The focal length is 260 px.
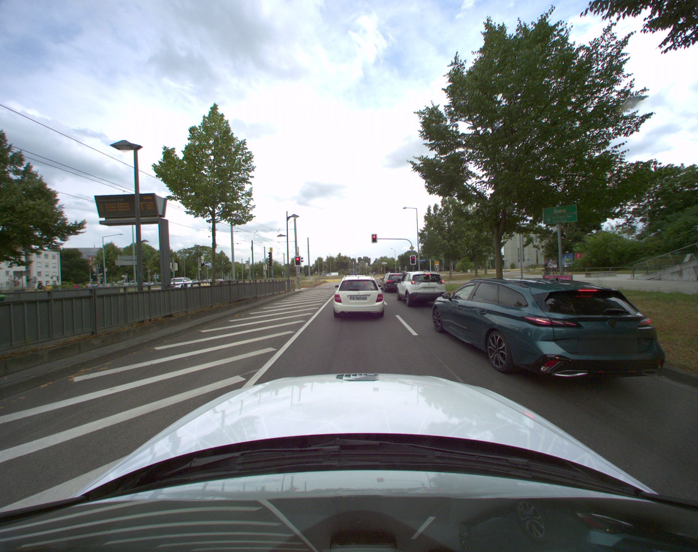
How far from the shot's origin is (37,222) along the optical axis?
2081 cm

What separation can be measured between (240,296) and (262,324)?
14.8 feet

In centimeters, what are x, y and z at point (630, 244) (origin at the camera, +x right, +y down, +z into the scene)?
(4034, -437, 3809)

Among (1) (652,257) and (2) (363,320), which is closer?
(2) (363,320)

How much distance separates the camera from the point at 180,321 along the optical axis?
7.58 m

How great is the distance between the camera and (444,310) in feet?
20.7

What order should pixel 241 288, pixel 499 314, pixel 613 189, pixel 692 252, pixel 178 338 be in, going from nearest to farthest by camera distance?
pixel 499 314 → pixel 178 338 → pixel 613 189 → pixel 241 288 → pixel 692 252

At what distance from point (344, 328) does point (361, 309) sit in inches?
33.2

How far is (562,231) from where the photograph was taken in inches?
2015

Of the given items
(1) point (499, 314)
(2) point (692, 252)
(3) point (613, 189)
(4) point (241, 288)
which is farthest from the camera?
(2) point (692, 252)

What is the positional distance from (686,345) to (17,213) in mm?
35610

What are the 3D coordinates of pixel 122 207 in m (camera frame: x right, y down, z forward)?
(-6.53, -1.85, 7.36)

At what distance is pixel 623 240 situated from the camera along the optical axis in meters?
39.5

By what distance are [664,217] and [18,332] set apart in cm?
6914

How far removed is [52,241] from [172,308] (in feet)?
95.9

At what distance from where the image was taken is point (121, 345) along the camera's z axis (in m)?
5.36

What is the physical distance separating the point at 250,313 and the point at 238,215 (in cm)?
440

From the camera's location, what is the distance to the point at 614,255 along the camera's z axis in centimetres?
3887

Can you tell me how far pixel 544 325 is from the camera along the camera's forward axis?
3386mm

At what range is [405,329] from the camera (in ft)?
23.0

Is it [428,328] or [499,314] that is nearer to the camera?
[499,314]

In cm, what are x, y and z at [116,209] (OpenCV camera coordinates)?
(-674, -182, 743)

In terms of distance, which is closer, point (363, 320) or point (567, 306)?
point (567, 306)
